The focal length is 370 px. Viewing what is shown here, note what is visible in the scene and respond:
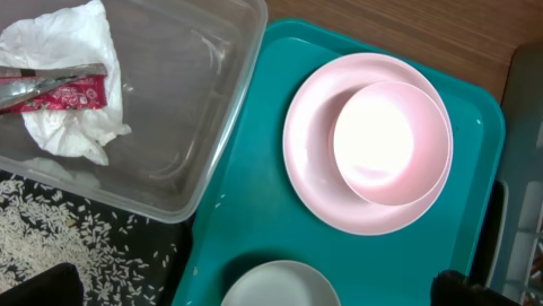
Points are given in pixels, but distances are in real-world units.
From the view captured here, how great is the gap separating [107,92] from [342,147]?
0.236m

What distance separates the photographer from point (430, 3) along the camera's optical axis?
0.423 meters

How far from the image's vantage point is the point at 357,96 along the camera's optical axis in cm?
36.8

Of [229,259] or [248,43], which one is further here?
[229,259]

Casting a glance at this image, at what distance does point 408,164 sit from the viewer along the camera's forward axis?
0.399 m

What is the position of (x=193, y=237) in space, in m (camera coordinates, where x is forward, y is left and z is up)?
(0.359, 0.077, -0.084)

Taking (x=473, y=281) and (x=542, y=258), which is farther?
(x=473, y=281)

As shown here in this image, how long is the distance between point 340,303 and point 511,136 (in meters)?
0.264

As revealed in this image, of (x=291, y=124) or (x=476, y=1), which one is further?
(x=476, y=1)

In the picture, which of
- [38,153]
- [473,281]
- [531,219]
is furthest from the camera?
[473,281]

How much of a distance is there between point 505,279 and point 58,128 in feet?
1.470

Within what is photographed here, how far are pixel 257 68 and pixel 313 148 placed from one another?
0.100 metres

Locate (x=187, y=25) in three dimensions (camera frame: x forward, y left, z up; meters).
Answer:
(0.365, 0.084, 0.128)

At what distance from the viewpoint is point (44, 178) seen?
9.74 inches

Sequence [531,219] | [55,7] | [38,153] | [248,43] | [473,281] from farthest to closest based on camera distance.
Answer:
1. [473,281]
2. [531,219]
3. [55,7]
4. [38,153]
5. [248,43]

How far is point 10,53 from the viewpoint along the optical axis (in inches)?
11.50

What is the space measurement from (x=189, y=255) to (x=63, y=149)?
0.152 m

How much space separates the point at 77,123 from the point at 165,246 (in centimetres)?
14.2

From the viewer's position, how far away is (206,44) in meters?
0.369

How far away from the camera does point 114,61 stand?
32.6cm

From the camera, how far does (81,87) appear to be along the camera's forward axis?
0.987ft

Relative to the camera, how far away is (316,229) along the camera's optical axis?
38.8 centimetres

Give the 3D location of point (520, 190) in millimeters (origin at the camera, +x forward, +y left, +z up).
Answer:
(385, -258, -39)
